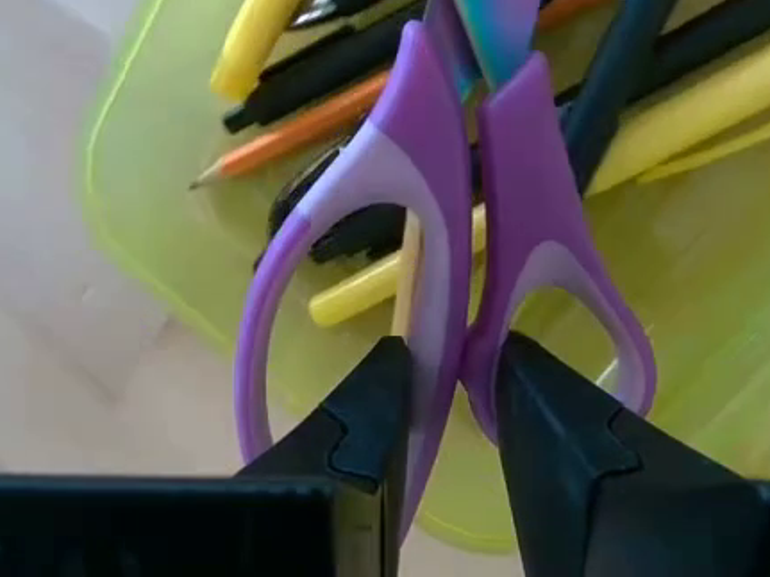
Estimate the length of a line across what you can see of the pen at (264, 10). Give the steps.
Physical size ≈ 1.1 cm
Endpoints: (245, 0), (286, 21)
Size in pixels = √((286 - 245)² + (21 - 0)²) = 46 px
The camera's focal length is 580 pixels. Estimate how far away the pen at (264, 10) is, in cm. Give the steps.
Depth = focal length · physical size / size in pixels = 580 · 1.1 / 46 = 13.9 cm
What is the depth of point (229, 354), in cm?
16.3
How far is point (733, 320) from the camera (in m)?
0.129
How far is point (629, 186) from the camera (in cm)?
13.2
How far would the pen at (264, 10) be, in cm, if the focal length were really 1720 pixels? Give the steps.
Depth = focal length · physical size / size in pixels = 1720 · 1.1 / 46 = 41.1 cm
